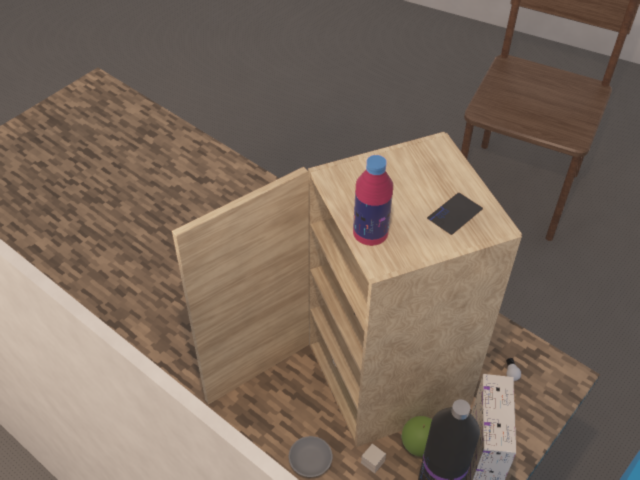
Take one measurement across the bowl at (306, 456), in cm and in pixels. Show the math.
Actual span ≈ 8.5 cm
Endpoints: (289, 456), (331, 456)
Span in pixels = 331 − 289 = 42 px
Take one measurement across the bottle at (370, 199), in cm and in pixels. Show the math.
Actual span ≈ 5.5 cm
Endpoints: (355, 198), (391, 202)
Span in pixels = √((391 − 355)² + (202 − 198)²) = 36 px
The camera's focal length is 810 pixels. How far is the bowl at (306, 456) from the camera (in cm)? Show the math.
Depth = focal length × actual span ÷ span in pixels = 810 × 8.5 ÷ 42 = 163.9 cm
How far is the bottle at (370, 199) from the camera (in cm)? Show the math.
Depth = focal length × actual span ÷ span in pixels = 810 × 5.5 ÷ 36 = 123.8 cm
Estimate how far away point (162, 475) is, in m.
1.44
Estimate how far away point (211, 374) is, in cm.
165.4
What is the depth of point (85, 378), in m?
1.38
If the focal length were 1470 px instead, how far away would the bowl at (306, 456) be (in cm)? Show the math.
Depth = focal length × actual span ÷ span in pixels = 1470 × 8.5 ÷ 42 = 297.5 cm
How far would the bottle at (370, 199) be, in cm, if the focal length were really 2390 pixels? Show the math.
Depth = focal length × actual span ÷ span in pixels = 2390 × 5.5 ÷ 36 = 365.1 cm
